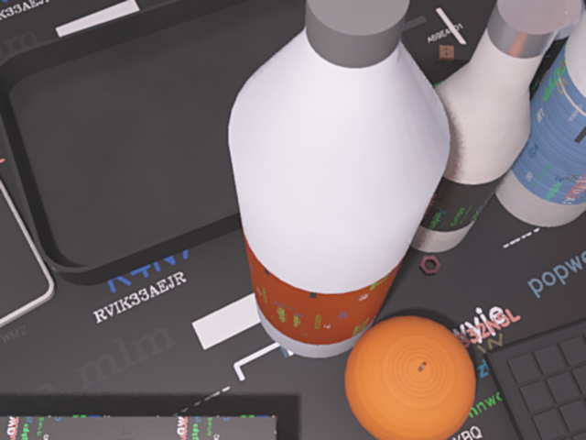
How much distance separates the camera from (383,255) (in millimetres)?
287

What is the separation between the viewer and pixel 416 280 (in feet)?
1.60

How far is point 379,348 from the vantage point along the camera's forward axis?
40.0 centimetres

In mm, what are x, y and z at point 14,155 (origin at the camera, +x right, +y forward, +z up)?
(-205, 495, 47)

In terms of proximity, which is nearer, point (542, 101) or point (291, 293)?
point (291, 293)

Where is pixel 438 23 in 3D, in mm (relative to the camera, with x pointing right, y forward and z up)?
(124, 577, 168)

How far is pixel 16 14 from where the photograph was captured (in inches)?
22.74

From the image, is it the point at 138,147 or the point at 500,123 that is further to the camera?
the point at 138,147

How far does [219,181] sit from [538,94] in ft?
0.77

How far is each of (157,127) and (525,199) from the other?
0.930 ft

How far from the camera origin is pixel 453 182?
1.287 ft

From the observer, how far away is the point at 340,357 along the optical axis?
1.528ft

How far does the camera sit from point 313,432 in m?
0.45

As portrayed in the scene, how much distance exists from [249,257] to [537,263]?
0.799 feet

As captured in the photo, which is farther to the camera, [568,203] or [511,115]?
[568,203]

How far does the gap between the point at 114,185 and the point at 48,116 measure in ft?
0.28

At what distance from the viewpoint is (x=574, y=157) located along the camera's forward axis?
413 mm
